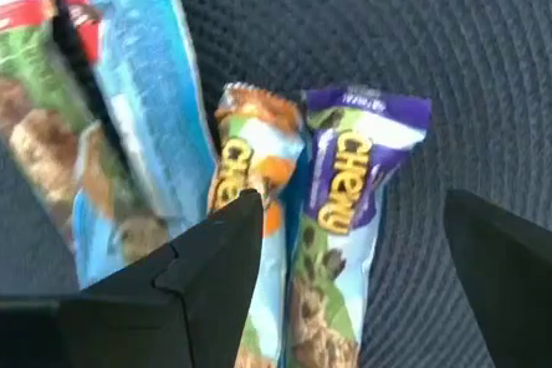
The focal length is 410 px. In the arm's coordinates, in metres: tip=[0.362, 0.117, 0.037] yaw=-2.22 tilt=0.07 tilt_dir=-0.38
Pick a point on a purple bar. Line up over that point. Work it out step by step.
Purple bar: at (349, 189)
Spot straight below the gripper: (359, 184)
Offset right in the picture: about -0.003 m
Offset up in the picture: about -0.001 m
Picture right, in the arm's axes = (cos(yaw), sin(yaw)) = (cos(-2.22), sin(-2.22)) = (-0.605, -0.797)
Picture up, in the arm's axes = (-sin(yaw), cos(yaw)) = (0.797, -0.605)
Move = offset right * picture right + offset up * picture up = -0.003 * (-0.605, -0.797) + (-0.001) * (0.797, -0.605) = (0.001, 0.003) m
New position = tip + move = (0.362, 0.117) + (0.001, 0.003) = (0.363, 0.120) m
Length of the move = sqrt(0.001^2 + 0.003^2) = 0.003 m
Lined up before the move (within 0.02 m)? 0.003 < 0.02, so yes
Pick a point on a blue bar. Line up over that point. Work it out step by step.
Blue bar: at (138, 57)
Spot straight below the gripper: (359, 184)
Offset right in the picture: about -0.065 m
Offset up in the picture: about 0.039 m
Picture right, in the arm's axes = (cos(yaw), sin(yaw)) = (cos(-2.22), sin(-2.22)) = (-0.605, -0.797)
Picture up, in the arm's axes = (-sin(yaw), cos(yaw)) = (0.797, -0.605)
Move = offset right * picture right + offset up * picture up = -0.065 * (-0.605, -0.797) + 0.039 * (0.797, -0.605) = (0.070, 0.028) m
New position = tip + move = (0.362, 0.117) + (0.070, 0.028) = (0.432, 0.145) m
Length of the move = sqrt(0.070^2 + 0.028^2) = 0.075 m
Lined up before the move (within 0.02 m)? 0.075 >= 0.02, so no
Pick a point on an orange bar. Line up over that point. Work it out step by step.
Orange bar: at (255, 163)
Spot straight below the gripper: (359, 184)
Offset right in the picture: about -0.032 m
Offset up in the picture: about 0.009 m
Picture right, in the arm's axes = (cos(yaw), sin(yaw)) = (cos(-2.22), sin(-2.22)) = (-0.605, -0.797)
Picture up, in the arm's axes = (-sin(yaw), cos(yaw)) = (0.797, -0.605)
Move = offset right * picture right + offset up * picture up = -0.032 * (-0.605, -0.797) + 0.009 * (0.797, -0.605) = (0.027, 0.020) m
New position = tip + move = (0.362, 0.117) + (0.027, 0.020) = (0.389, 0.137) m
Length of the move = sqrt(0.027^2 + 0.020^2) = 0.034 m
Lined up before the move (within 0.02 m)? 0.034 >= 0.02, so no
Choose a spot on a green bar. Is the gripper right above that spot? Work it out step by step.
Green bar: at (30, 124)
Spot straight below the gripper: (359, 184)
Offset right in the picture: about -0.099 m
Offset up in the picture: about 0.019 m
Picture right, in the arm's axes = (cos(yaw), sin(yaw)) = (cos(-2.22), sin(-2.22)) = (-0.605, -0.797)
Picture up, in the arm's axes = (-sin(yaw), cos(yaw)) = (0.797, -0.605)
Move = offset right * picture right + offset up * picture up = -0.099 * (-0.605, -0.797) + 0.019 * (0.797, -0.605) = (0.075, 0.067) m
New position = tip + move = (0.362, 0.117) + (0.075, 0.067) = (0.437, 0.184) m
Length of the move = sqrt(0.075^2 + 0.067^2) = 0.101 m
Lined up (within 0.02 m)? 0.101 >= 0.02, so no
